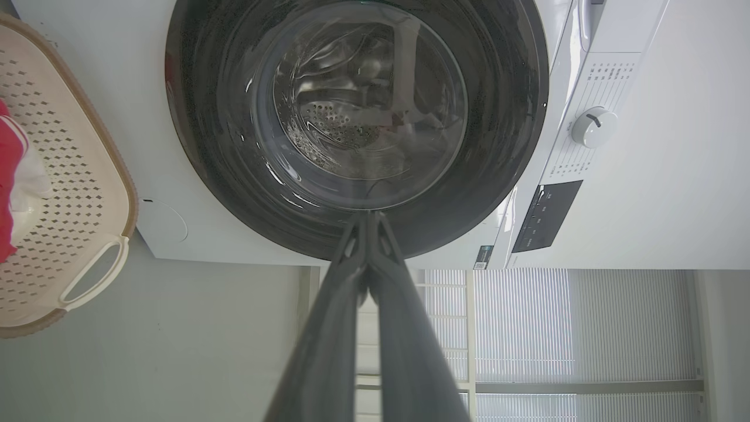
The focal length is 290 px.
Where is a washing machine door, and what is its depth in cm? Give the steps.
Location: (217, 164)
Edges: (176, 130), (539, 130)
Apparent span = 539 − 176 = 363 px
Physical span ≈ 48.8 cm
Distance from the camera = focal length × physical span ÷ apparent span = 290 × 48.8 ÷ 363 = 39.0 cm
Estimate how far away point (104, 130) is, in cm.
36.4
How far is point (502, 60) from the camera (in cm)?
33.5
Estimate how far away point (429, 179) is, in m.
0.46
